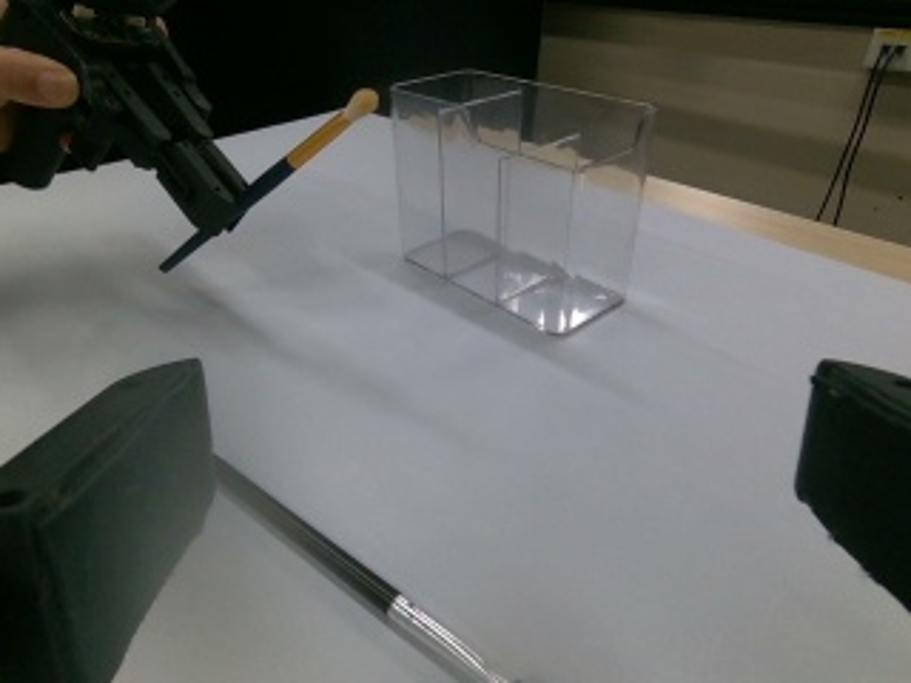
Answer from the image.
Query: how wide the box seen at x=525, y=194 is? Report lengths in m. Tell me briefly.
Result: Side to side, the width of the box seen at x=525, y=194 is about 0.134m.
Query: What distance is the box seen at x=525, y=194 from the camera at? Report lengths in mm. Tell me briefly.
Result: Seen from the camera, the box seen at x=525, y=194 lies at a depth of 276mm.
